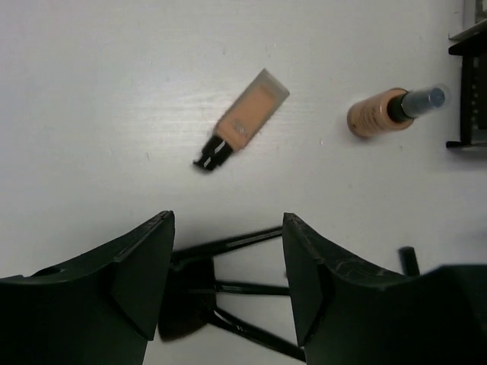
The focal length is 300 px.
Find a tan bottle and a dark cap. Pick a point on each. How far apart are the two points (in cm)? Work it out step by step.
Tan bottle: at (264, 95), depth ≈ 25.1 cm
Dark cap: at (215, 152), depth ≈ 25.5 cm
Difference across the image ≈ 6.3 cm
Depth difference = 25.5 - 25.1 = 0.4 cm
Distance = √(difference across the image² + depth difference²) = √(6.3² + 0.4²) = 6.3 cm
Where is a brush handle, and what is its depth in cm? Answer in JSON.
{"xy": [221, 318], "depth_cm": 27.7}
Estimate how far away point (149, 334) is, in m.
0.109
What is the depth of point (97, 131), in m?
0.261
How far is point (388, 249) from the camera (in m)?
0.312
